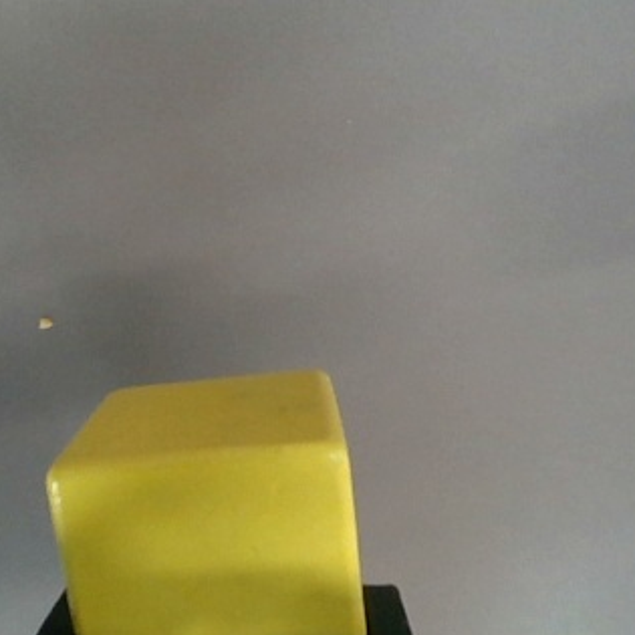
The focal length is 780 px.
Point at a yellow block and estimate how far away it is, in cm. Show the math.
Location: (200, 494)
Endpoints: (66, 564), (355, 535)
Size in pixels = sqrt((355 - 66)^2 + (564 - 535)^2) = 290 px
Real size ≈ 4.6 cm
Depth = focal length * real size / size in pixels = 780 * 4.6 / 290 = 12.4 cm
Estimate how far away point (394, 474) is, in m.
0.358
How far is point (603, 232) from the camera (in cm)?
29.8
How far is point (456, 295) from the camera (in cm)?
31.2
